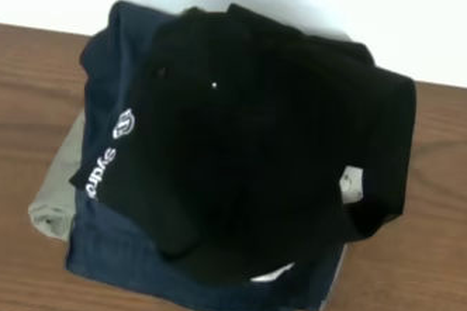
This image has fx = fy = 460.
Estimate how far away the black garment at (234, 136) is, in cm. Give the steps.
Real span: about 22.3 cm
Endpoints: (133, 78), (383, 222)
Span in the image = sqrt((383 - 133)^2 + (222 - 78)^2) = 289 px
Depth = focal length * real span / span in the image = 460 * 22.3 / 289 = 35.5 cm
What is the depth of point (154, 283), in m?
0.366
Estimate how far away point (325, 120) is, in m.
0.342
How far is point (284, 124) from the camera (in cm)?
34.3
